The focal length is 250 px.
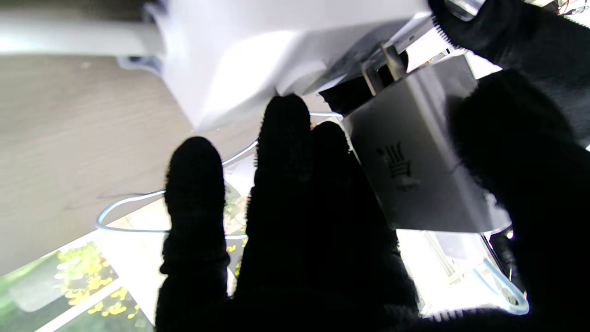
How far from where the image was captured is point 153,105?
0.107 m

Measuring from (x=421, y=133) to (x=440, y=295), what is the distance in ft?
3.160

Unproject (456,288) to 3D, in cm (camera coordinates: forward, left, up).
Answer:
(86.8, -53.6, -43.1)

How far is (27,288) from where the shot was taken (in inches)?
12.56

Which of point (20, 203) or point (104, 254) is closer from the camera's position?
point (20, 203)

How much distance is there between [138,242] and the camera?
0.402m

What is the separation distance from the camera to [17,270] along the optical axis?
30.8cm

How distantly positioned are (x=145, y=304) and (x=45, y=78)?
447mm

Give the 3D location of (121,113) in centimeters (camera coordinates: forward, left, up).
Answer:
(9.9, 7.1, 2.0)

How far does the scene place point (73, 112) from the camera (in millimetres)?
81

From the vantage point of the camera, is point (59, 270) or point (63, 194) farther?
point (59, 270)

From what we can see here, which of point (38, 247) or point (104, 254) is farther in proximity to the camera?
point (104, 254)

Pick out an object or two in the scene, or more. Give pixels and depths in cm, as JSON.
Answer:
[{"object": "grey charger", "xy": [415, 166], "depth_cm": 8.5}]

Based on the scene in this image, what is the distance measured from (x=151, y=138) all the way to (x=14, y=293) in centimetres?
37.6

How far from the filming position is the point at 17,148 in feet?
0.270

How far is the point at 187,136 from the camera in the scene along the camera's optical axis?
173mm

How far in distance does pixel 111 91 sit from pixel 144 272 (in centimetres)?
41.8

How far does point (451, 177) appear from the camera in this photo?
7.6 cm
